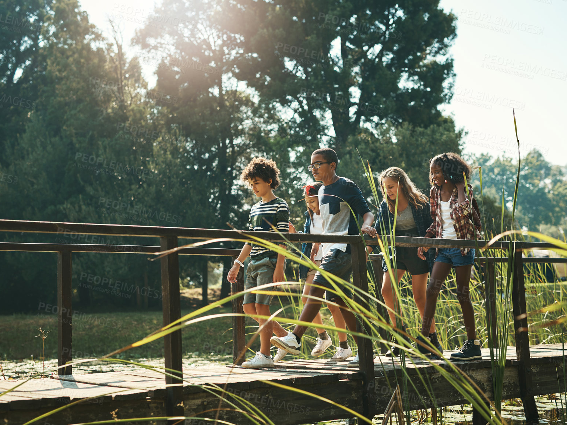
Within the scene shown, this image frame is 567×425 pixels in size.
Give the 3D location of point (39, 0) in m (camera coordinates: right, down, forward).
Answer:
(-9.74, -8.47, 21.40)

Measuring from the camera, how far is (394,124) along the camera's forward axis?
20.6 m

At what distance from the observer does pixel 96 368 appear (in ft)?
26.7

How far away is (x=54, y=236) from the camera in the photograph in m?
19.0

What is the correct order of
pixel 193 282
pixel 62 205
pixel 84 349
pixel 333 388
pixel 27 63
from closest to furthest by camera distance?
pixel 333 388, pixel 84 349, pixel 62 205, pixel 27 63, pixel 193 282

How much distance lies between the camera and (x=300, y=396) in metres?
3.02

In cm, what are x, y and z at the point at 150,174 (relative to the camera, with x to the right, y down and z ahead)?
(-455, -131, 1824)

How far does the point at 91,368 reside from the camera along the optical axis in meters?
8.04

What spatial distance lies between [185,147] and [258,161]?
1571cm

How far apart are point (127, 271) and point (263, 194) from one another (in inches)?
557

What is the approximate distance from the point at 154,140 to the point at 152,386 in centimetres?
1734

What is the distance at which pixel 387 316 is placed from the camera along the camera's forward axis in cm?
372

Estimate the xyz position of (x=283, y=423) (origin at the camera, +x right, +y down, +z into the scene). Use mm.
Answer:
(1, 1162, 2945)

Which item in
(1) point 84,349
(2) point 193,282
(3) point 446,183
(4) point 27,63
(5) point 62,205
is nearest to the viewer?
(3) point 446,183

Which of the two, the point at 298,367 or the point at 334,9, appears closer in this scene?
the point at 298,367

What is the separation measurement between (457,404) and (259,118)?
18066 mm

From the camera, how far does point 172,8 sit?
70.5 ft

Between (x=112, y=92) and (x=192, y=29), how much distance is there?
4.32 metres

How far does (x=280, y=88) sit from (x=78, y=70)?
284 inches

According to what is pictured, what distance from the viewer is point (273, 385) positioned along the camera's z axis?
2.83 meters

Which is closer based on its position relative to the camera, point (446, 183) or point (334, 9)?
point (446, 183)

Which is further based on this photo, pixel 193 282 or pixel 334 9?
pixel 193 282

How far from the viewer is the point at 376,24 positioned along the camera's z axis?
2127 centimetres
